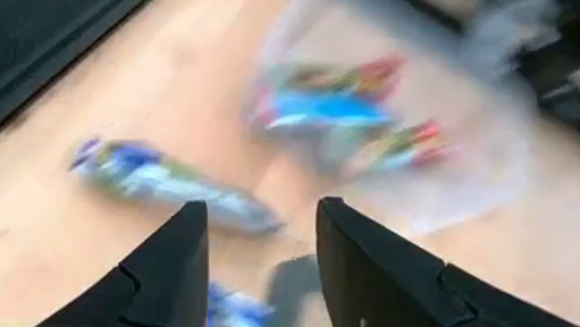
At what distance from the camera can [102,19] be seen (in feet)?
1.224

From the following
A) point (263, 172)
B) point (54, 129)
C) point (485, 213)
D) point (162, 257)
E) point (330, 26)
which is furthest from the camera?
point (330, 26)

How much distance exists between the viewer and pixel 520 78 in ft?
1.896

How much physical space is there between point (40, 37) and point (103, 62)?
4.9 cm

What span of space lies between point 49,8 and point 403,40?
363 mm

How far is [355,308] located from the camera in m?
0.089

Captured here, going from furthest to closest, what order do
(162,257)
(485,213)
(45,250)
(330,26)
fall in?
(330,26), (485,213), (45,250), (162,257)

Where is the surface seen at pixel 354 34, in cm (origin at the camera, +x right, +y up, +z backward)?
(6.4, 13.3, -53.6)

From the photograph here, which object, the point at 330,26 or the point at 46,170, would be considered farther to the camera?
the point at 330,26

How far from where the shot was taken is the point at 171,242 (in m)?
0.083

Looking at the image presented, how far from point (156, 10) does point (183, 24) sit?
2.6 centimetres

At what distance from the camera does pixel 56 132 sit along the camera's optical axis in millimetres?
317

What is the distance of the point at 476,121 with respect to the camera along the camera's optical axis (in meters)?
0.539

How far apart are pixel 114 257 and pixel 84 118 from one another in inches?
4.02

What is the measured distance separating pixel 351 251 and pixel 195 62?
34.7 centimetres

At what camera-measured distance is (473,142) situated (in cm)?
51.7

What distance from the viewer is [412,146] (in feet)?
1.418

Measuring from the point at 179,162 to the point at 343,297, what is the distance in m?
0.270

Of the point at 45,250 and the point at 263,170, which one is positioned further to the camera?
the point at 263,170

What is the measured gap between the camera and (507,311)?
67mm

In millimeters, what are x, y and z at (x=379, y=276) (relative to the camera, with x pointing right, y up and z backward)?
(13, -16, -79)

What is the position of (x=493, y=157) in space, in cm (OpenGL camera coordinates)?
(18.8, 0.6, -51.5)

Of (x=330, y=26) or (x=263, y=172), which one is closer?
(x=263, y=172)
